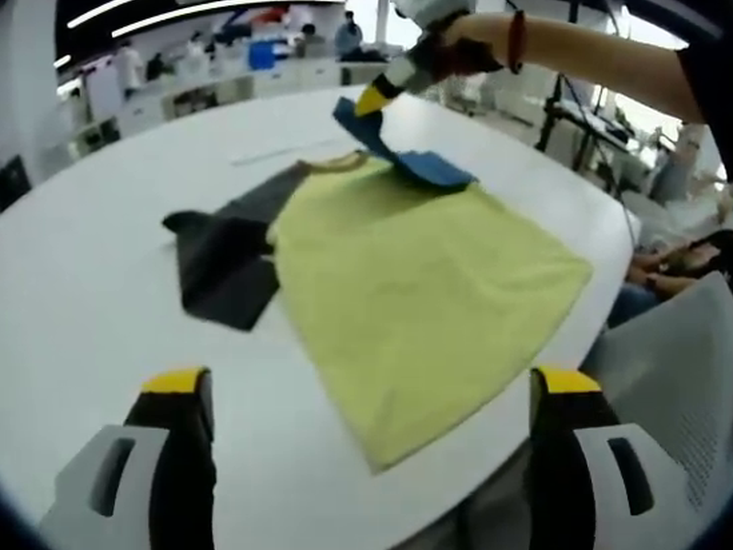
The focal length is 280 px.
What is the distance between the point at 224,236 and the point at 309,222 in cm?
10.7

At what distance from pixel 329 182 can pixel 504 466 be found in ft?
1.347

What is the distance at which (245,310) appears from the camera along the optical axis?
248 mm

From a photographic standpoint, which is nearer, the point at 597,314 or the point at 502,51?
the point at 502,51

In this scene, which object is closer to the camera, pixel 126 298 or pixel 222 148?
pixel 126 298

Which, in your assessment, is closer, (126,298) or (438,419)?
(438,419)

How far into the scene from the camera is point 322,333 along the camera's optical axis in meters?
0.239

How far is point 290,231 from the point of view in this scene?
0.325 m

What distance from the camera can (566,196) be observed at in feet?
1.494

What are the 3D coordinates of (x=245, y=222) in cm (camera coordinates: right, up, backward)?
(-13.5, 5.7, -29.2)

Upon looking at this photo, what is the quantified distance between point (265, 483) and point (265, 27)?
665.6cm

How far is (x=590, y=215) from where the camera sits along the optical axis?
1.363 feet

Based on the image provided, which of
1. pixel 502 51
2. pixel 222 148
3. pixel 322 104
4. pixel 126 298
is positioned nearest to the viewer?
pixel 502 51

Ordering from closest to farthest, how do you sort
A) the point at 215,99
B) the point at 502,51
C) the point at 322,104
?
the point at 502,51 < the point at 322,104 < the point at 215,99

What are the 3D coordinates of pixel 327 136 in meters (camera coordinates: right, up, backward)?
(-0.085, 0.298, -0.561)

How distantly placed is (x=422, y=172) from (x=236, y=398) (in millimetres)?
417

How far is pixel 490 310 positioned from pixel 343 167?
1.047ft

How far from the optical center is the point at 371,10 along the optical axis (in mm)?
3901

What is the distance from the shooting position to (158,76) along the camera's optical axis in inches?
115.34

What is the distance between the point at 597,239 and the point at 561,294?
20.2cm

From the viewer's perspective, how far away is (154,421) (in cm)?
6.1

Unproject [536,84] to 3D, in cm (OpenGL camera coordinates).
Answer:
(270.6, 294.4, -313.9)

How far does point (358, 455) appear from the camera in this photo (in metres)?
0.170
